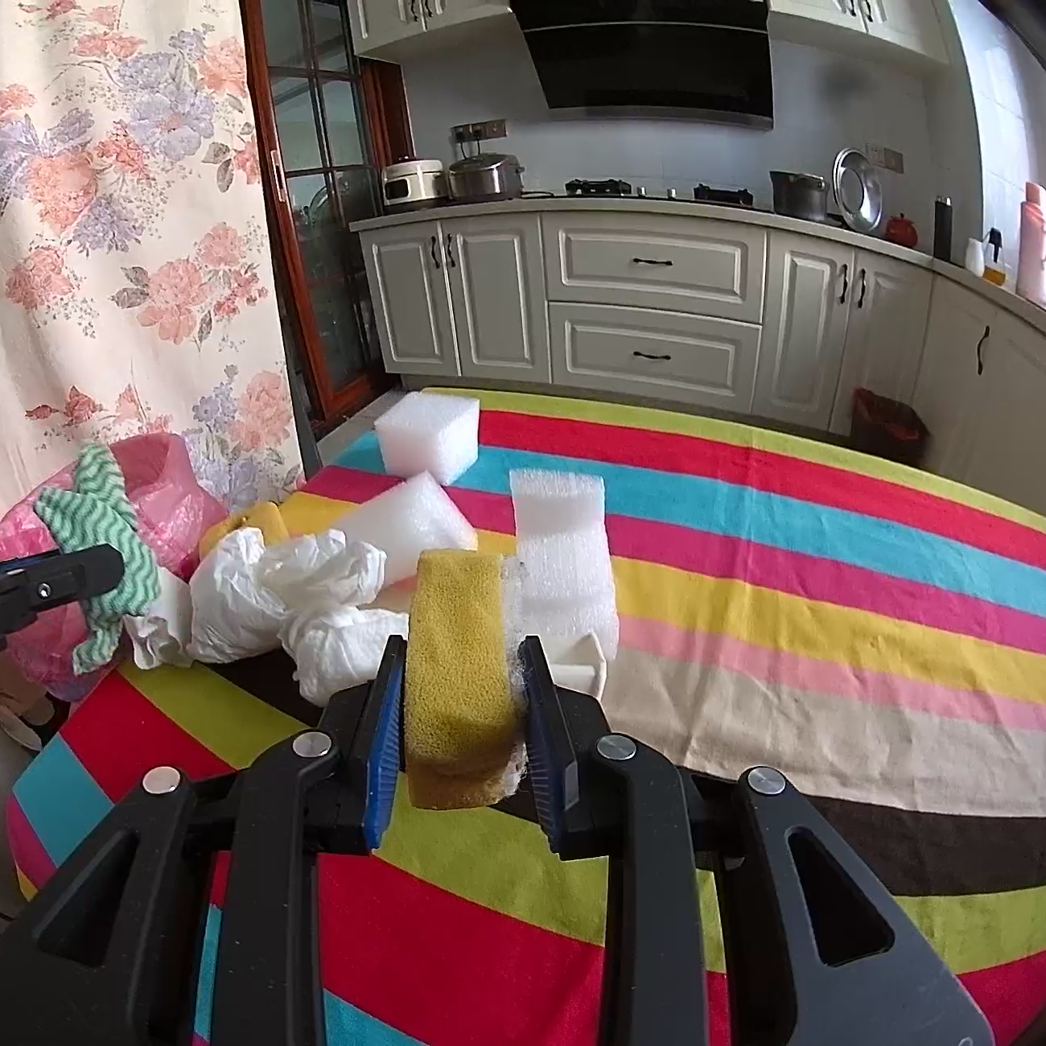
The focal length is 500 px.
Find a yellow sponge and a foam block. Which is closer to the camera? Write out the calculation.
Yellow sponge: pixel (464, 750), depth ~ 10.0 cm
Foam block: pixel (428, 430), depth ~ 37.1 cm
Depths: 10.0 < 37.1
Closer to the camera: yellow sponge
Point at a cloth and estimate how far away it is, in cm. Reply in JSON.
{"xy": [866, 626], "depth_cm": 22.1}
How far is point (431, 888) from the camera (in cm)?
16.6
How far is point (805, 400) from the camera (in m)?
1.31
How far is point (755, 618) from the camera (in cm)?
24.6
